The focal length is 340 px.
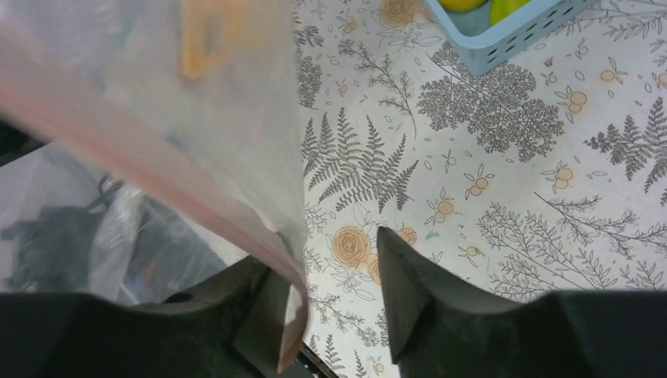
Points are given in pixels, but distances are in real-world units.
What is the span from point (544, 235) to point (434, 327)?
25.1 centimetres

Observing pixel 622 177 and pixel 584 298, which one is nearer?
pixel 584 298

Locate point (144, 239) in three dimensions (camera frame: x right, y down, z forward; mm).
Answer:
(-258, 62, 453)

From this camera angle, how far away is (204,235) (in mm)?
418

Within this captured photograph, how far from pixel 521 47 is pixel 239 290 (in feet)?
0.970

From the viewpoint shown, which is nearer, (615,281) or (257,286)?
(257,286)

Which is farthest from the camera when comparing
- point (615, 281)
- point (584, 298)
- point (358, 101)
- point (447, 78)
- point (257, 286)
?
point (358, 101)

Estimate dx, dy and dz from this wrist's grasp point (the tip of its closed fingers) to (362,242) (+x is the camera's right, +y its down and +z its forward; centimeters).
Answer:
(2.6, 3.0, 18.3)

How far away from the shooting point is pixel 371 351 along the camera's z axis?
0.324 m

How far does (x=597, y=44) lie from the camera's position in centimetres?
25.9

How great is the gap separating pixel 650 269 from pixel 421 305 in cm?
26.6

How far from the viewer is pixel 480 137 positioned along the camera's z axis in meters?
0.292

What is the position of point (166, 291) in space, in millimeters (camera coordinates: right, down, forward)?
(-219, 127, 435)

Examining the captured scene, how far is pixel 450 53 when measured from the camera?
1.004ft

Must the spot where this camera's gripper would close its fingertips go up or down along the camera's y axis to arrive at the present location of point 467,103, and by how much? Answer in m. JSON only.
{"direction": "up", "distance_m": 0.097}

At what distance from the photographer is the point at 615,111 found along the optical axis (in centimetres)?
25.3

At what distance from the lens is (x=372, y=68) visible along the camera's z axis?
1.107 feet

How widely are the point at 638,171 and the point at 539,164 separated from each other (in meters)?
0.063

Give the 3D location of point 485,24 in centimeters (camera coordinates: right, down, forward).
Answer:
(12.8, -14.5, 29.1)

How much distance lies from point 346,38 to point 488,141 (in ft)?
0.583

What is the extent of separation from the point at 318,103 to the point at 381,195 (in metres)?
0.121

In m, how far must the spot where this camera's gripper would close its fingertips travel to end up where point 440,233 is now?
0.180

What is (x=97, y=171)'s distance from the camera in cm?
51.6

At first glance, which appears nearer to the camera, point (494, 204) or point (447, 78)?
point (494, 204)

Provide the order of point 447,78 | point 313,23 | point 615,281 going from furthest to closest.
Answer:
1. point 313,23
2. point 447,78
3. point 615,281

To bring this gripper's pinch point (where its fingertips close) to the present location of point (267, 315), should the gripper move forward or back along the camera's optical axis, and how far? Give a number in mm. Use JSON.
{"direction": "back", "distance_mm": 50}

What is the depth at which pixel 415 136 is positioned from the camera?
0.316 metres
